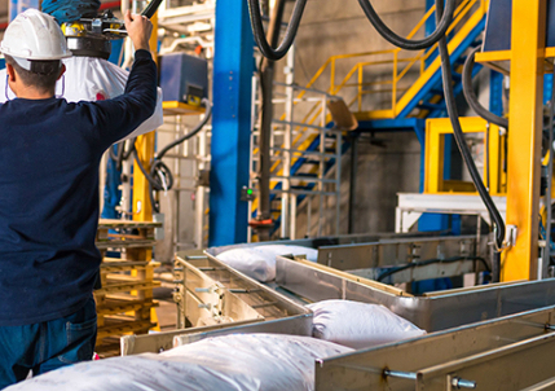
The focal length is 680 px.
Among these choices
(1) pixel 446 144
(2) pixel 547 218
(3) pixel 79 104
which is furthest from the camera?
(1) pixel 446 144

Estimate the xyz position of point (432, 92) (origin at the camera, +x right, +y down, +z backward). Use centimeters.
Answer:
(260, -172, -1179)

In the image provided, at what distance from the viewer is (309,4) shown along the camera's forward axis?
14033 millimetres

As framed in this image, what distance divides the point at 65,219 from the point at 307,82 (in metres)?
12.3

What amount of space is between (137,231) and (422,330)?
11.9 ft

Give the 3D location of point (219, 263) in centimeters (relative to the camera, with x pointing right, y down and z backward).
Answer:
(-30, 34, -344)

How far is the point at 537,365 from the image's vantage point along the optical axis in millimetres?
2046

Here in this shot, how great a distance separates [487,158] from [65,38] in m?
4.96

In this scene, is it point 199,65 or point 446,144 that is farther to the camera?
point 446,144

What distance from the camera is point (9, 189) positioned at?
204 cm

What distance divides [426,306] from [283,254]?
4.10ft

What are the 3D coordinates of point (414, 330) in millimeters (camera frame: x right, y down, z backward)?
(526, 521, -2643)

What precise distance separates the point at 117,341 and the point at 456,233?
413cm

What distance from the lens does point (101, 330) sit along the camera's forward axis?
17.2 feet

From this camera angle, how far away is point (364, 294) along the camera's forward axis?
2981mm

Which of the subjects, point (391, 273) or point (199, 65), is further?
point (199, 65)

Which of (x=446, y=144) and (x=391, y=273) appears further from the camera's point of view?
(x=446, y=144)

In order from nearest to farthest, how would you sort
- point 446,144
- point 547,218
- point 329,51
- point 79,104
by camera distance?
point 79,104, point 547,218, point 446,144, point 329,51

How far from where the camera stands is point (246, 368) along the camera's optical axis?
1553 millimetres

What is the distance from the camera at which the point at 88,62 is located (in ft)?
8.22

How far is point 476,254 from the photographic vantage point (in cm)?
566

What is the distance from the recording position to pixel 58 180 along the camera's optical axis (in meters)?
2.05

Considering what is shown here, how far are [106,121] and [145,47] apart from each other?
1.24ft
